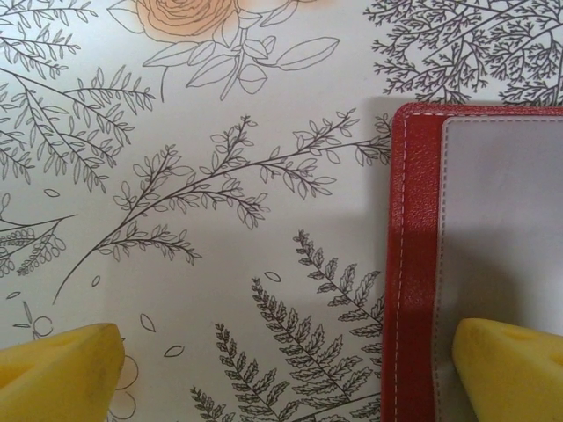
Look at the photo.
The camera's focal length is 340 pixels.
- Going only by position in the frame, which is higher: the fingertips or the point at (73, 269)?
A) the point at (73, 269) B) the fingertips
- A
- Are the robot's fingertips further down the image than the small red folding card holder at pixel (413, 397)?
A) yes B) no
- B
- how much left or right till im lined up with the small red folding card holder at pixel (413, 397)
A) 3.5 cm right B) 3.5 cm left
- A
